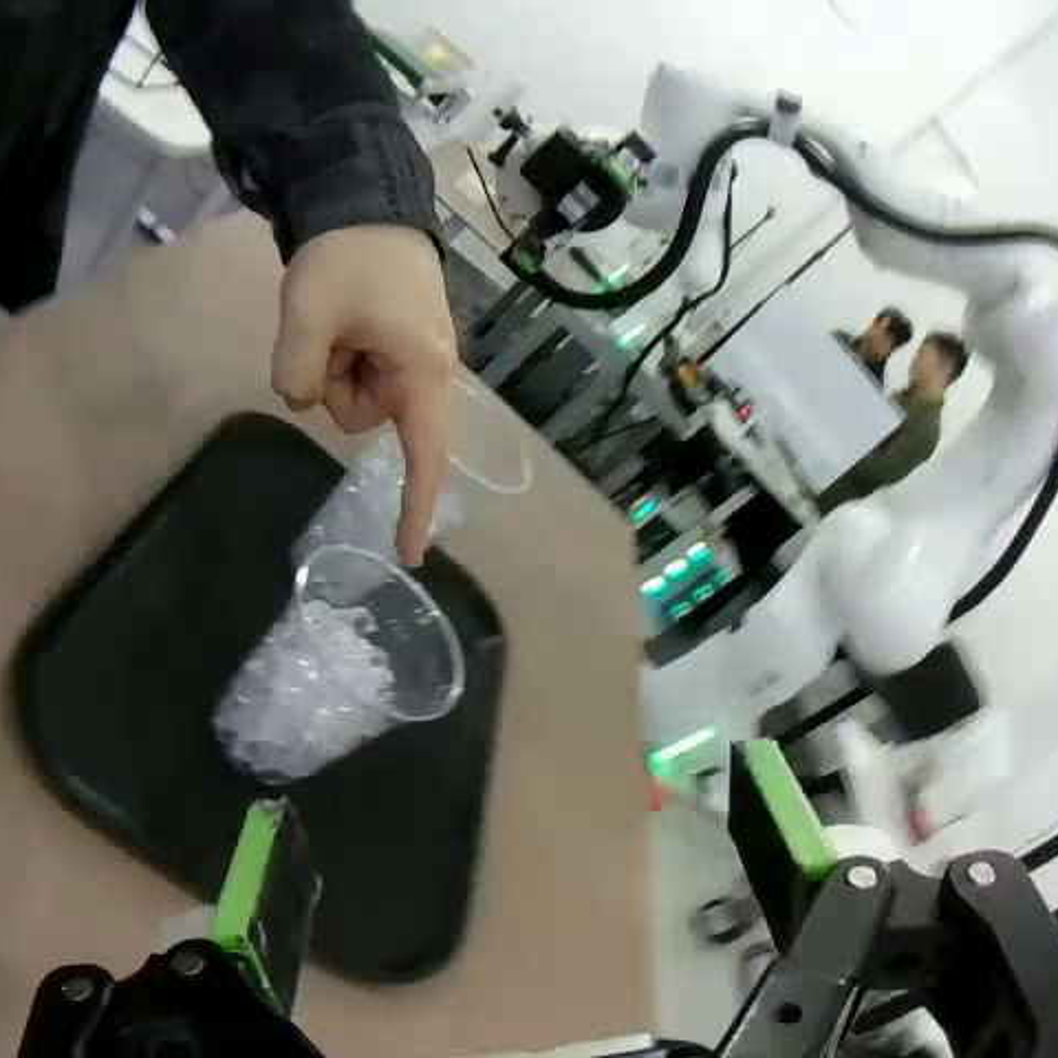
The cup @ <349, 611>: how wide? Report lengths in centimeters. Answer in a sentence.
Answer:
The real width of the cup @ <349, 611> is roughly 7.4 centimeters.
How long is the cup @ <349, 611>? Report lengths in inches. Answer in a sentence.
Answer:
The maximum extent of the cup @ <349, 611> is roughly 4.6 inches.
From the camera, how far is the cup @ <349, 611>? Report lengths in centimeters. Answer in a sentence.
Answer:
Relative to the camera, the cup @ <349, 611> sits at a depth of 38.7 centimeters.
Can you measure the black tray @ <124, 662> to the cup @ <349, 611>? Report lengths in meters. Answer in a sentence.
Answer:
The distance from the black tray @ <124, 662> to the cup @ <349, 611> is 0.117 meters.
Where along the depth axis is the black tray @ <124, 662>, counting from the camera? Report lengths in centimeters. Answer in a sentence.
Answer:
Along the camera's viewing axis, the black tray @ <124, 662> is 36.7 centimeters out.
